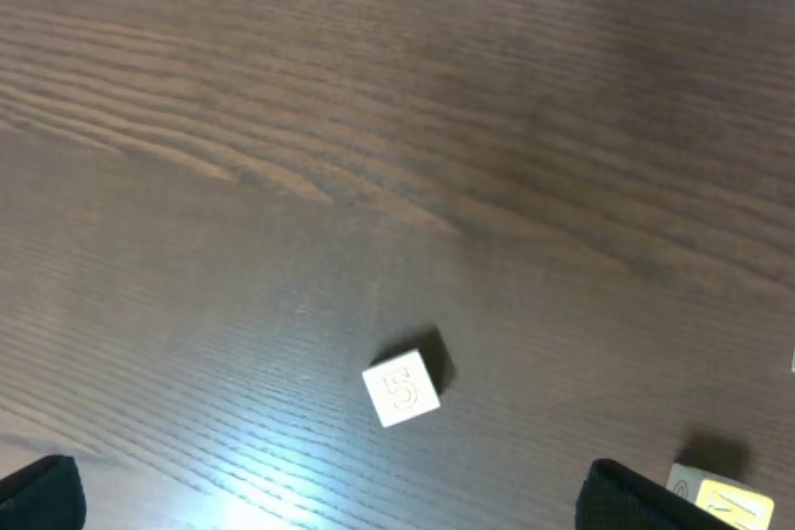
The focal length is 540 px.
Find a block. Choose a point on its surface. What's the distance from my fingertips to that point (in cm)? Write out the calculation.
Where the fingertips would meet: at (320, 486), depth ≈ 9.5 cm
Block: at (399, 386), depth ≈ 27.0 cm
Ahead = object depth − fingertip depth = 27.0 − 9.5 = 17.5 cm
Right of the fingertips ≈ 3.8 cm
Down from the fingertips ≈ 1.2 cm
Straight-line distance = √(ahead² + right² + down²) = √(17.5² + 3.8² + 1.2²) = 17.9 cm
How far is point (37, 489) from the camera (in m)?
0.082
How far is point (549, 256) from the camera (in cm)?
28.9
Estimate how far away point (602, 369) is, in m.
0.281
